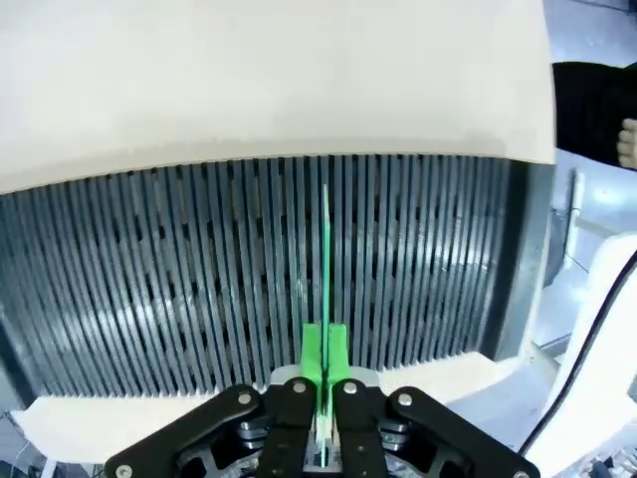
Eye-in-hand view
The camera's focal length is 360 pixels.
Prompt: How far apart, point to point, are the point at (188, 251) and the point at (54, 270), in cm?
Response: 10.5

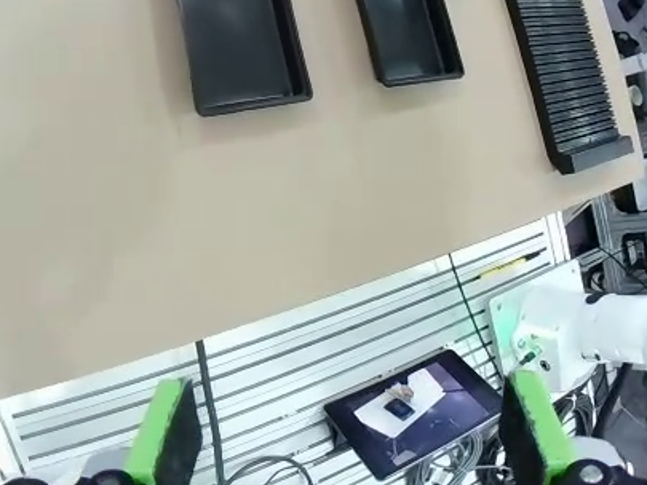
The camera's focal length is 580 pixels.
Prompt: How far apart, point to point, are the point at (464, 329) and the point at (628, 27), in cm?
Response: 230.7

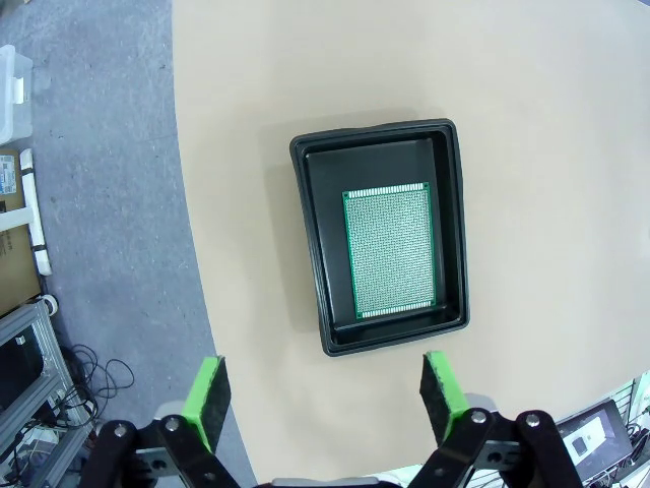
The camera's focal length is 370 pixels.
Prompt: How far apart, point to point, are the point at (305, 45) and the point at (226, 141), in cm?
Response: 10.8

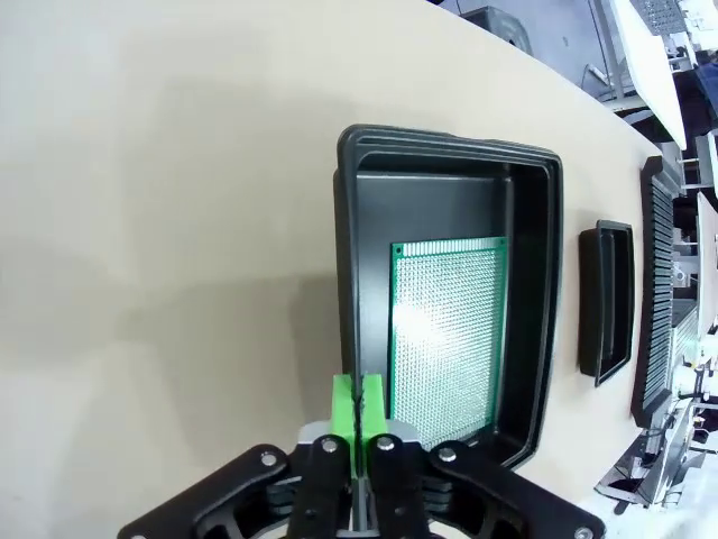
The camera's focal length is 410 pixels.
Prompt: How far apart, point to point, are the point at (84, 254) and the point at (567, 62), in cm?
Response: 282.7

